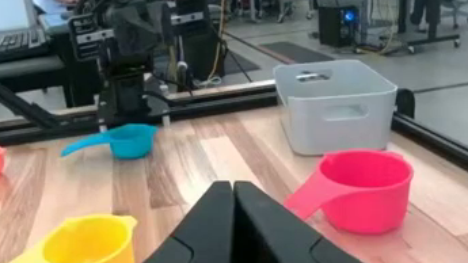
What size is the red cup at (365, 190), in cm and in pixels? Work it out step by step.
True size ≈ 9.5 cm
Opposite edges: (306, 180), (407, 198)
Apparent size = sqrt((407 - 306)^2 + (198 - 180)^2) = 103 px
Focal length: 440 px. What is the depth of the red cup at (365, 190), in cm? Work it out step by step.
Distance = focal length * true size / apparent size = 440 * 9.5 / 103 = 40.6 cm
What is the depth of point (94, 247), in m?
0.383
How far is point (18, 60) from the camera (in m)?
1.368
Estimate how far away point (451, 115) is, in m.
3.166
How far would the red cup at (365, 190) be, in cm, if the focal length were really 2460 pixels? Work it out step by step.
Distance = focal length * true size / apparent size = 2460 * 9.5 / 103 = 226.9 cm
